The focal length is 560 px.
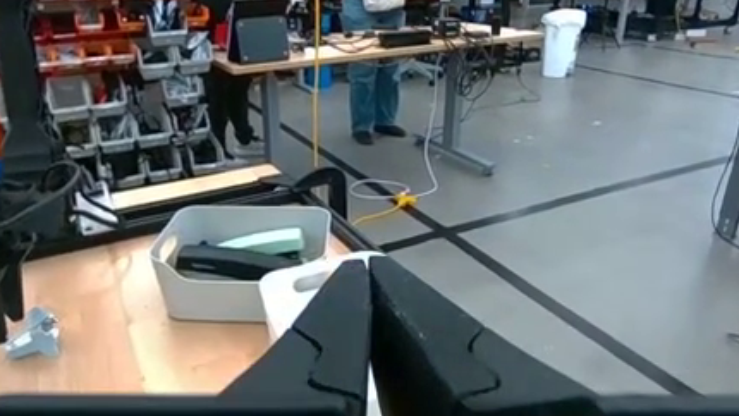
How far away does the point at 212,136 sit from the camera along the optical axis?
2.42 metres

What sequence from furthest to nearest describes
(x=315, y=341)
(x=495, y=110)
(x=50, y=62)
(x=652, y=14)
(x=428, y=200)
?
(x=652, y=14) > (x=495, y=110) > (x=428, y=200) > (x=50, y=62) > (x=315, y=341)

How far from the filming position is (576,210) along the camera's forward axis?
2.75 m

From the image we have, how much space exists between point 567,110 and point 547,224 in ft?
6.17

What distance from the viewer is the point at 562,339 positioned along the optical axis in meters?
1.91

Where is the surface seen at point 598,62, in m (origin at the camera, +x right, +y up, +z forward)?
(2.150, 1.380, 5.464)

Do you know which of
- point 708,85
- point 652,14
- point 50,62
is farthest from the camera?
point 652,14

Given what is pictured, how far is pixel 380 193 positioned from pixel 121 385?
2446mm

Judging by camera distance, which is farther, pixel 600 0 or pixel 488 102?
pixel 600 0

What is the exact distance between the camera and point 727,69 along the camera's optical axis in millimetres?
5219

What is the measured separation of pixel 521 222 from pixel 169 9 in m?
1.79

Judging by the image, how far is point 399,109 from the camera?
423.1 cm

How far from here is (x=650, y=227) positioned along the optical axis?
2613 mm

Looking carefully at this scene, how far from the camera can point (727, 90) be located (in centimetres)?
465.0

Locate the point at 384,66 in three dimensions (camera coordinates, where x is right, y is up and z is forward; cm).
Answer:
(8.2, 87.1, 342.1)

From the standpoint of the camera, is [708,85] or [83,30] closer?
[83,30]

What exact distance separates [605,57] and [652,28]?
0.73 m

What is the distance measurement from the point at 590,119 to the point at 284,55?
8.291 feet

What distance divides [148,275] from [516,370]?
698 millimetres

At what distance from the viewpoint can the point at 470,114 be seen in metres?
4.15

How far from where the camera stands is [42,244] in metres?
0.72

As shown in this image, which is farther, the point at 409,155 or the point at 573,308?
the point at 409,155

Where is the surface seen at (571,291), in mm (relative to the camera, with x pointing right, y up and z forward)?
(738, -306, 2166)
